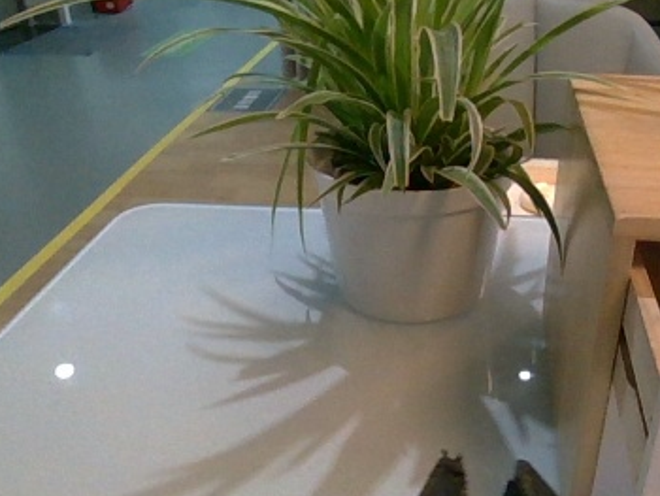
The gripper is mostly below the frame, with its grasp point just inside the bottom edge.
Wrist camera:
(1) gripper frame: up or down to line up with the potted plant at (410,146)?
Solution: Down.
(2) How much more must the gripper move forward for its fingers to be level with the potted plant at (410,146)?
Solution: Approximately 0.413 m.
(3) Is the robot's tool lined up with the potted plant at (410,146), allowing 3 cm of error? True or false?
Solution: False.
